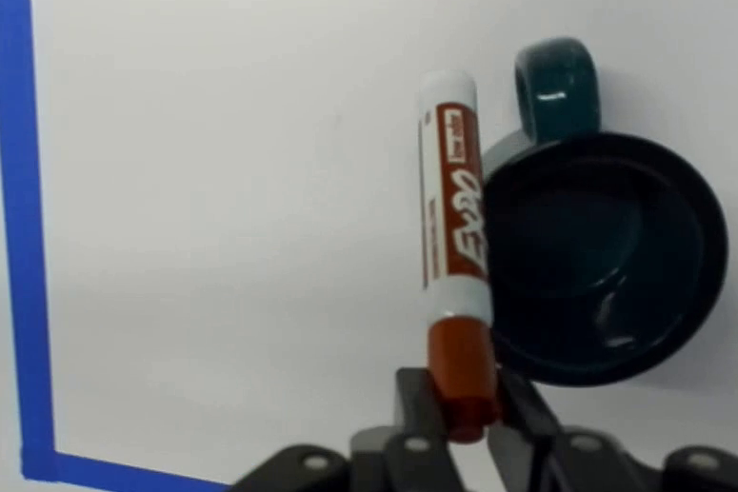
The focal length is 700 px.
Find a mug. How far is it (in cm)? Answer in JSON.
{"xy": [605, 261], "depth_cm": 34.1}
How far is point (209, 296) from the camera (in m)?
0.40
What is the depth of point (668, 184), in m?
0.26
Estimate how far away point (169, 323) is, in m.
0.41
